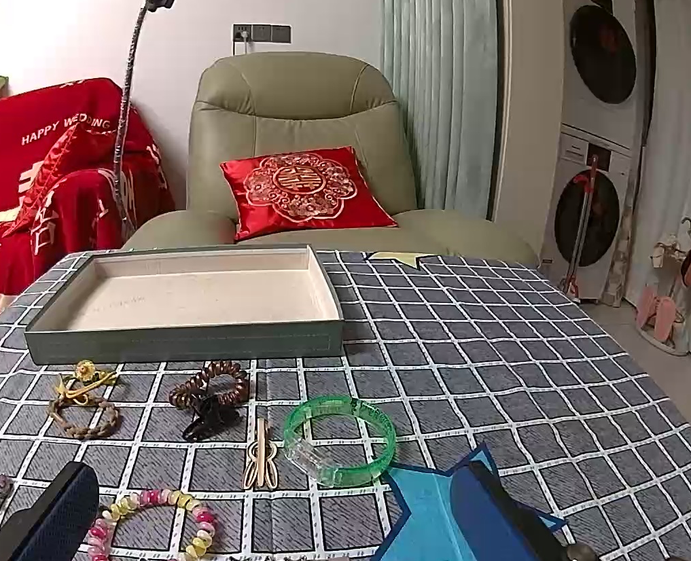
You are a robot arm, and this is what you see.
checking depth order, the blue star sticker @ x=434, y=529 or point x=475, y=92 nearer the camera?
the blue star sticker @ x=434, y=529

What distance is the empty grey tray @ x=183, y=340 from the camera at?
~0.33 m

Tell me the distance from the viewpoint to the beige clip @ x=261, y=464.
~0.24 m

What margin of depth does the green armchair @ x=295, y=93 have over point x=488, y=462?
~1.11 m

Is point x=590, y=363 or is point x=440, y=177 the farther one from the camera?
point x=440, y=177

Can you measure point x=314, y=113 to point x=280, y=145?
~0.19 m

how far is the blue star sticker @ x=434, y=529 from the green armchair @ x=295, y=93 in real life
~1.42 m

